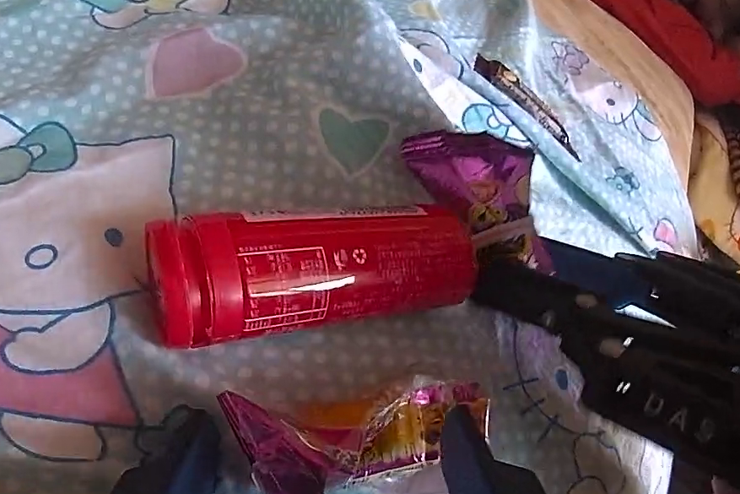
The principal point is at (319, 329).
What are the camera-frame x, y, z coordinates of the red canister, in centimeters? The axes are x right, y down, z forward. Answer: (-2.1, -0.6, 11.5)
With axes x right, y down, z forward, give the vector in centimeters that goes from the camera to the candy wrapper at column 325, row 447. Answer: (0.1, 3.1, 10.7)
